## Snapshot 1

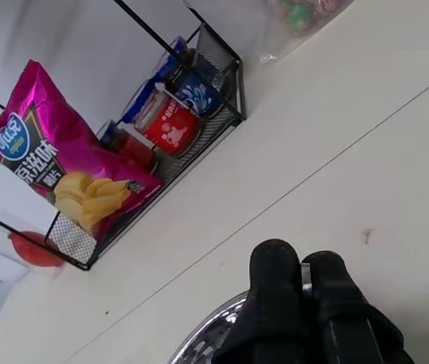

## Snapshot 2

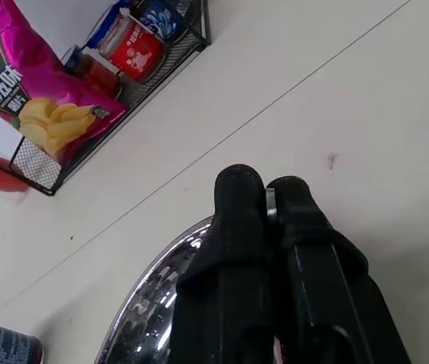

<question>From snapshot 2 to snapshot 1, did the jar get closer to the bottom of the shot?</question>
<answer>yes</answer>
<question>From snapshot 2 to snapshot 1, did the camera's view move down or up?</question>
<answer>up</answer>
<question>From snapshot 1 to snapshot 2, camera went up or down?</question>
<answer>down</answer>
